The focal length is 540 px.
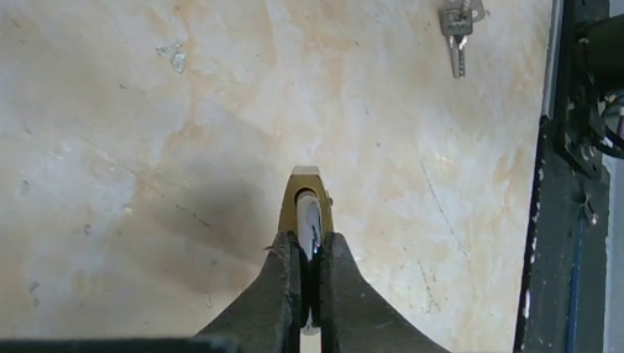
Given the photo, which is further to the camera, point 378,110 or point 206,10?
point 378,110

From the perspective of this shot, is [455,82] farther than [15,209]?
Yes

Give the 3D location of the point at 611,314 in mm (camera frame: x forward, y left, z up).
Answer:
(431, -244, -112)

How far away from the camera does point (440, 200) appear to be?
295 millimetres

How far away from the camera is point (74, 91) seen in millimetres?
168

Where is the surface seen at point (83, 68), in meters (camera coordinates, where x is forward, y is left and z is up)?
(0.171, 0.073, 0.035)

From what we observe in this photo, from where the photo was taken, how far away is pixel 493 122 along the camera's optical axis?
347 millimetres

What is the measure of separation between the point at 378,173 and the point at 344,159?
0.080 feet

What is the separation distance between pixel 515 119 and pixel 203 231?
259 mm

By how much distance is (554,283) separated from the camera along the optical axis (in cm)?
37.4

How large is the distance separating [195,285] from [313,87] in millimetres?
103

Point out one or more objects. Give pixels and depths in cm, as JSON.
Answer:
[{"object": "padlock", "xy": [305, 198], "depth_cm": 15.5}]

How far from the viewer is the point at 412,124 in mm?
286

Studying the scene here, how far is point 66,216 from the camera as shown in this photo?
16.2 cm

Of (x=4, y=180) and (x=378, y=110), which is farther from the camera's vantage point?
(x=378, y=110)

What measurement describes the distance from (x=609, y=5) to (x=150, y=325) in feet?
1.771

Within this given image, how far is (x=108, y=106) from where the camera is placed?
0.574 feet

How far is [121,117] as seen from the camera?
0.583 feet
